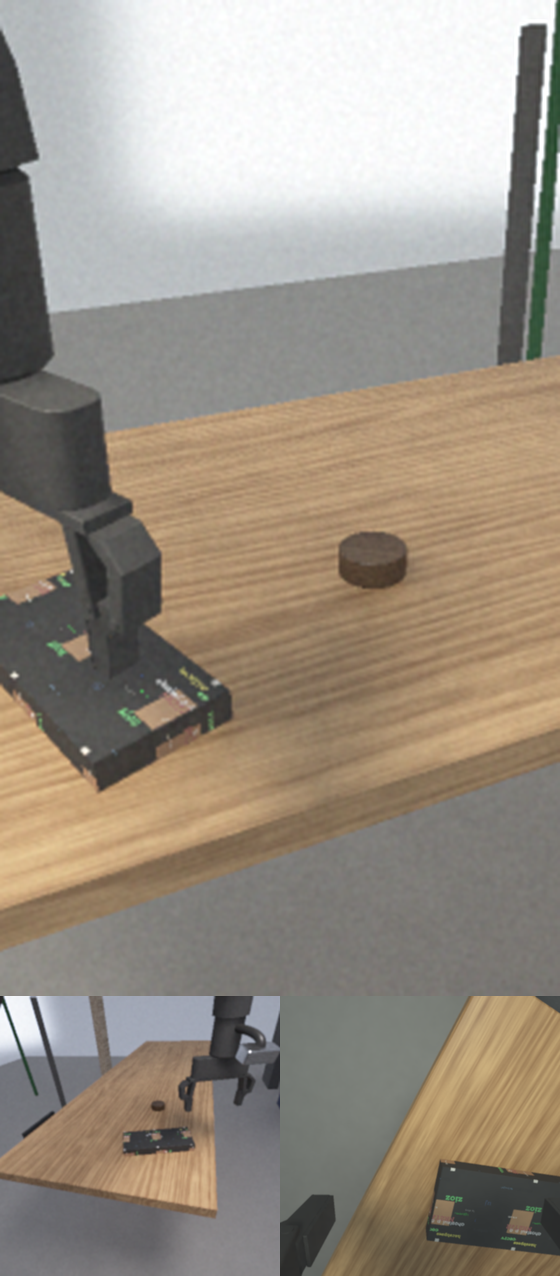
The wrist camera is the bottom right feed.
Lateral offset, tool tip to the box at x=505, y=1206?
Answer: Looks like 79 mm right.
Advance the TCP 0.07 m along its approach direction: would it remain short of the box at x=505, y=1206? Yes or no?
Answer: yes
